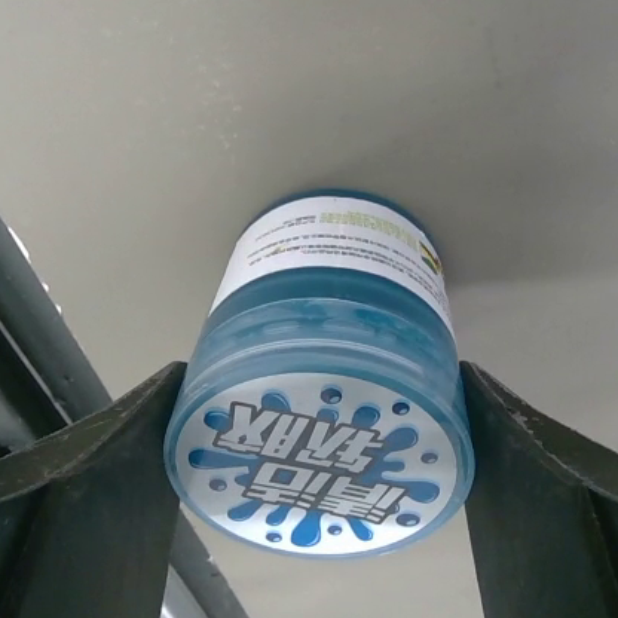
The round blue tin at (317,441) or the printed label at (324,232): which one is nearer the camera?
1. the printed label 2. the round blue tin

2. the round blue tin

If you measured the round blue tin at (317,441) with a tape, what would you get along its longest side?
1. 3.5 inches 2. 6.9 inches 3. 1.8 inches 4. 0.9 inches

1. 3.5 inches

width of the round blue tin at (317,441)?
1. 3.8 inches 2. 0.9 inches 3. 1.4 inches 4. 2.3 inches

4. 2.3 inches

